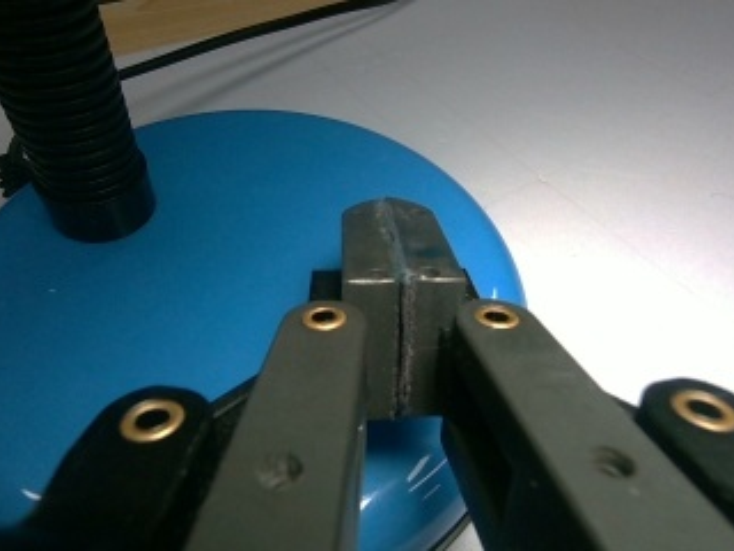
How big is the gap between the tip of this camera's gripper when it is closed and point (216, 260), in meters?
0.039

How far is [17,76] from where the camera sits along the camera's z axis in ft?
0.291

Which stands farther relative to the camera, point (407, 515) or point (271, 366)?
point (407, 515)

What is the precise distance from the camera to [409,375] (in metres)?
0.080

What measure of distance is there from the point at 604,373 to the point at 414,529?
72mm

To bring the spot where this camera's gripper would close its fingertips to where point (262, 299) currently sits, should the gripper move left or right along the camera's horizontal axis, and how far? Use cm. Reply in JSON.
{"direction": "left", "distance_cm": 2.6}

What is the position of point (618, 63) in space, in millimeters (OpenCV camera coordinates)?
(120, -101, 239)

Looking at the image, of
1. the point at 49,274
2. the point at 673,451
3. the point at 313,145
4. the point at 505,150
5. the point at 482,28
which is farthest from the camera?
the point at 482,28

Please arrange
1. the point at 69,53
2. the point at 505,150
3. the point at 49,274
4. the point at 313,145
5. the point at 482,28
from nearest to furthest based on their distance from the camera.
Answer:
the point at 69,53, the point at 49,274, the point at 313,145, the point at 505,150, the point at 482,28

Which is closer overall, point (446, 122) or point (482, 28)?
point (446, 122)

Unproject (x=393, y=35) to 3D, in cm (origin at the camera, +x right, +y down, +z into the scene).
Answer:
(1.3, -11.6, 24.0)

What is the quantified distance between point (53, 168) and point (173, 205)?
0.029 meters

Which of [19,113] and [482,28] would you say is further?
[482,28]

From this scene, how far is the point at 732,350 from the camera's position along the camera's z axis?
14.3 centimetres

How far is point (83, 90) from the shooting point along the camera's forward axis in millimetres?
95

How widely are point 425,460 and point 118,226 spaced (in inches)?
3.46

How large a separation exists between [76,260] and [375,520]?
0.088m

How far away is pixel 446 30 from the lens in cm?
24.6

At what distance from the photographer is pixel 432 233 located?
9.6 centimetres

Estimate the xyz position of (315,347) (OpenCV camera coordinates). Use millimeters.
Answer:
(-7, 10, 68)

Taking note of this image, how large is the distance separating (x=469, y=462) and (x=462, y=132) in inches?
5.97

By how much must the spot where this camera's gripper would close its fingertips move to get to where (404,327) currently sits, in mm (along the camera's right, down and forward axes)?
(4, 13, -29)

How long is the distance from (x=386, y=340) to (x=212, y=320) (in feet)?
0.150

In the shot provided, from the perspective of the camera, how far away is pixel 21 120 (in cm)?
9.6

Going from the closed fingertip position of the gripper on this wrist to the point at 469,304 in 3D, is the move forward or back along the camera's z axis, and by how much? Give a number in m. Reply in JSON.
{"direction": "back", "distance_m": 0.030}

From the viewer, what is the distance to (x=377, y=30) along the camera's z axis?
0.241 m

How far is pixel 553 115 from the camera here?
0.208 metres
